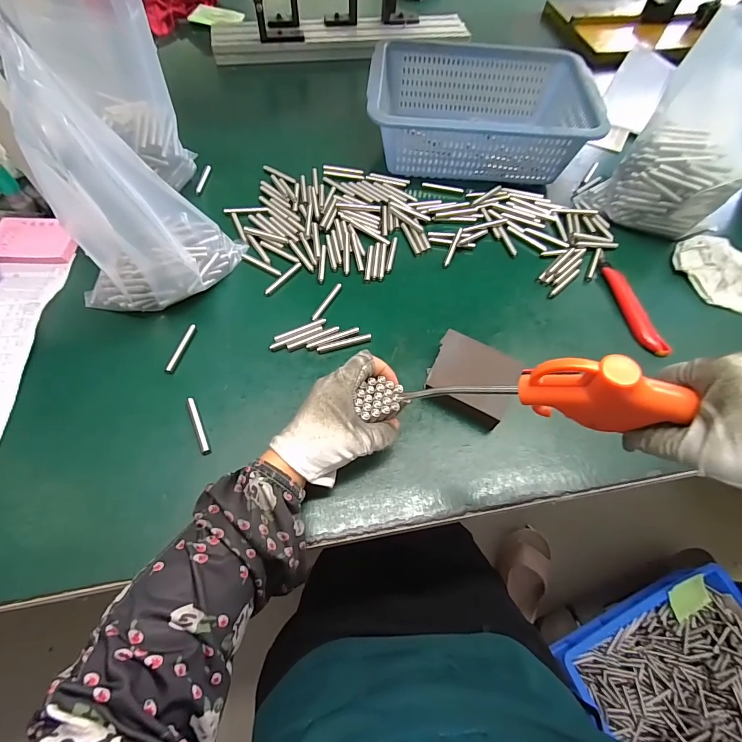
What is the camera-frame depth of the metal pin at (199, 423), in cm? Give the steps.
Edges: (188, 397), (207, 454)
Physical span across the line of sight ≈ 5.6 cm
Span in pixels = √((207 − 188)² + (454 − 397)²) = 60 px
Focal length ≈ 390 px
Depth = focal length × physical span ÷ span in pixels = 390 × 5.6 ÷ 60 = 36.4 cm
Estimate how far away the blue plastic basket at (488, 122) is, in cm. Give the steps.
Edges: (366, 107), (609, 122)
Physical span across the line of sight ≈ 35.4 cm
Span in pixels = √((609 − 366)² + (122 − 107)²) = 243 px
Depth = focal length × physical span ÷ span in pixels = 390 × 35.4 ÷ 243 = 56.8 cm
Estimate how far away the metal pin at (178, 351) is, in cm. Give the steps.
Edges: (195, 324), (167, 374)
Physical span across the line of sight ≈ 5.8 cm
Span in pixels = √((195 − 167)² + (374 − 324)²) = 57 px
Depth = focal length × physical span ÷ span in pixels = 390 × 5.8 ÷ 57 = 39.7 cm
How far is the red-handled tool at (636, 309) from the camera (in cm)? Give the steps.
Edges: (602, 262), (662, 357)
Physical span across the line of sight ≈ 12.8 cm
Span in pixels = √((662 − 602)² + (357 − 262)²) = 112 px
Depth = focal length × physical span ÷ span in pixels = 390 × 12.8 ÷ 112 = 44.6 cm
